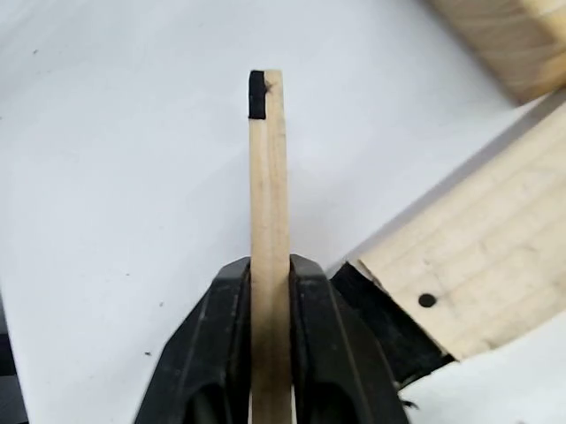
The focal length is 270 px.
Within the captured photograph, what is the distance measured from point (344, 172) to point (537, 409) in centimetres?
10.3

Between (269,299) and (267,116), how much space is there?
63mm

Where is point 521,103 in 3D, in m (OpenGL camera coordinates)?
(0.093, 0.050, -0.102)

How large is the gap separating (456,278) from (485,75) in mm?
87

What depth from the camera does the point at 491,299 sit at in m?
0.081

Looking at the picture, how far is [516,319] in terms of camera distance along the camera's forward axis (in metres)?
0.079

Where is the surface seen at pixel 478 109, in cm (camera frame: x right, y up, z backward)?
(7.8, 4.9, -10.5)

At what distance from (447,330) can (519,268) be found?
1.11 inches

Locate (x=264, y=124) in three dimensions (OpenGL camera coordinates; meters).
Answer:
(-0.005, 0.038, -0.094)

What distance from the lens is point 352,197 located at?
0.114 meters

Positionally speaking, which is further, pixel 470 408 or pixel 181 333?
pixel 470 408

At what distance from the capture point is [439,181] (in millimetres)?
105

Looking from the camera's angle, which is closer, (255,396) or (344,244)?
(255,396)

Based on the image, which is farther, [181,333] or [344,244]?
[344,244]

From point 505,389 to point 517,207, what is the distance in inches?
2.25

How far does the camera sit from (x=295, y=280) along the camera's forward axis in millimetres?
77

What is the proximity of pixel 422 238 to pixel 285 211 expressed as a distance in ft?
0.154

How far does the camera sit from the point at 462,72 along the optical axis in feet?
0.366

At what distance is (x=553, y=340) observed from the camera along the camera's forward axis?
79 mm

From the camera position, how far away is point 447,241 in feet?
0.286

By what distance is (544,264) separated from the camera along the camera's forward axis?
79mm
